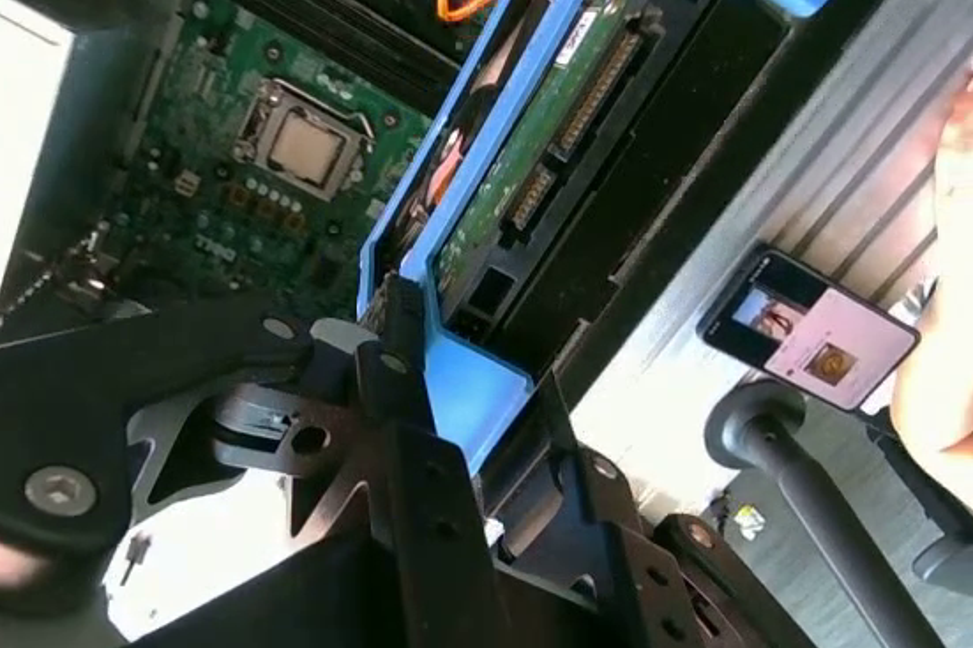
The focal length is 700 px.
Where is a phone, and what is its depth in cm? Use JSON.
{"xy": [788, 322], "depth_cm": 50.1}
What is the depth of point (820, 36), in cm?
25.9
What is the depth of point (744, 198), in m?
0.47
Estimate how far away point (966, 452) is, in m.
0.62
